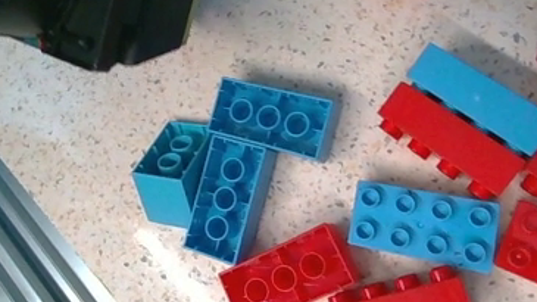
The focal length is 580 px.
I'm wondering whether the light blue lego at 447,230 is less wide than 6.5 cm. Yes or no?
yes
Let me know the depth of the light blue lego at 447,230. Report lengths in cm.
26.2 cm
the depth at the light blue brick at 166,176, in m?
0.319 m
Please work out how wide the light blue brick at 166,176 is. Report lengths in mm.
36 mm
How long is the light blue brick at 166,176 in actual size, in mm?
60 mm
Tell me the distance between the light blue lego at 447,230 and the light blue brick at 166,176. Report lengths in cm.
14.4 cm
